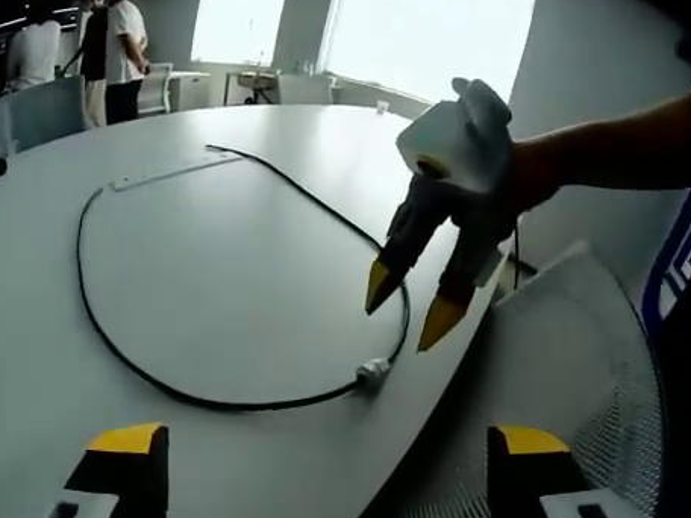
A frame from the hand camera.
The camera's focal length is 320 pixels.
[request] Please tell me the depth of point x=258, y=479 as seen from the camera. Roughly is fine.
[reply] roughly 18 cm
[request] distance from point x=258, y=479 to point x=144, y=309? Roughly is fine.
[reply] roughly 20 cm
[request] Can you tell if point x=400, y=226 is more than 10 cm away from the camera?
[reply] yes
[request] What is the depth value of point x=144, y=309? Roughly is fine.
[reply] roughly 27 cm
